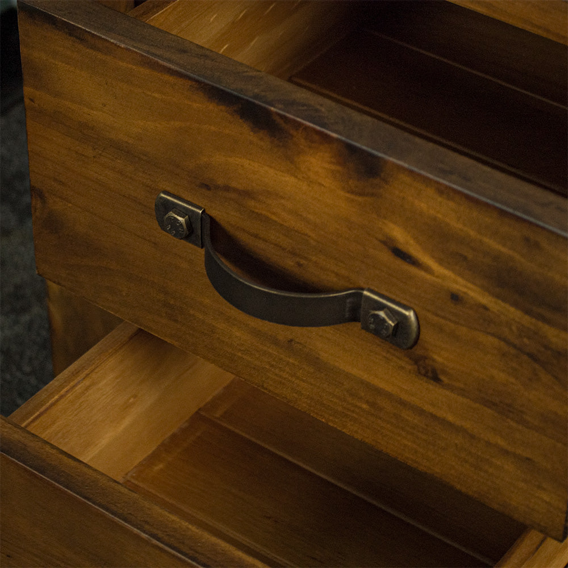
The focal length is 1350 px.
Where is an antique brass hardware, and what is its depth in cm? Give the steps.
Location: (282, 300)
Endpoints: (157, 221), (414, 343)
Size in the image = √((414 − 157)² + (343 − 221)²) = 284 px
Real size ≈ 13.5 cm
Distance from the camera = focal length × real size / size in the image = 1350 × 13.5 / 284 = 64.2 cm
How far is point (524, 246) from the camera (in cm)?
58.7
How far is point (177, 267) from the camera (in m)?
0.697
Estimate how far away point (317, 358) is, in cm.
67.5
